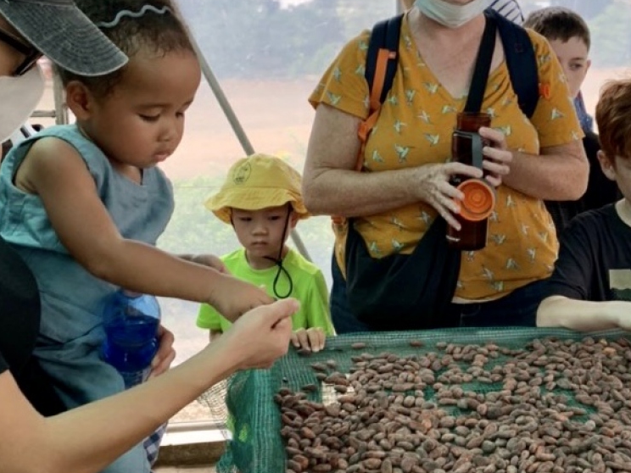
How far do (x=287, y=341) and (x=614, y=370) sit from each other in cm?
70

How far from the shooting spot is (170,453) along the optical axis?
3534mm

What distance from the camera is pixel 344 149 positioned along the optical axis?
1989 mm

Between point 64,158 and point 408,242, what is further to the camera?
point 408,242

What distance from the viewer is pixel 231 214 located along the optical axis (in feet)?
9.01

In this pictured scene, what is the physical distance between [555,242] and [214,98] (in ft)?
5.85

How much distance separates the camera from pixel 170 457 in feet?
11.6

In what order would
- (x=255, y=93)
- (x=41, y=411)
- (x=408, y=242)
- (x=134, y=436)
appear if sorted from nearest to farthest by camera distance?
(x=134, y=436) → (x=41, y=411) → (x=408, y=242) → (x=255, y=93)

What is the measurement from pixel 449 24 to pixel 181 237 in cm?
189

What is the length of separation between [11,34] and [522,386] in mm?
1053

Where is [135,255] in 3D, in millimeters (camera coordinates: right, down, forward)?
(-304, 32, 1479)

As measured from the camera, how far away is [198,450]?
3.56 metres

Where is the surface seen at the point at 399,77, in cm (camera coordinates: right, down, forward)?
(19, -37, 198)

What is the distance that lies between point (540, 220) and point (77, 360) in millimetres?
1066

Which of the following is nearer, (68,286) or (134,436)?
(134,436)

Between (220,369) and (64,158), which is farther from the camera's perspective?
(64,158)

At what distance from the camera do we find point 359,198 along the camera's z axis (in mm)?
1918

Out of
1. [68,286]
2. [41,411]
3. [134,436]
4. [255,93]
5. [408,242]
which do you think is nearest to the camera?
[134,436]

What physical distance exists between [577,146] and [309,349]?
2.66 ft

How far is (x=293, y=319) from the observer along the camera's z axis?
8.46ft

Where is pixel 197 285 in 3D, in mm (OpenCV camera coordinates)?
(-206, 85, 1525)

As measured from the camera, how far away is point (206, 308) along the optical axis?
2.68 metres

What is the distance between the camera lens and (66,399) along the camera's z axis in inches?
62.8
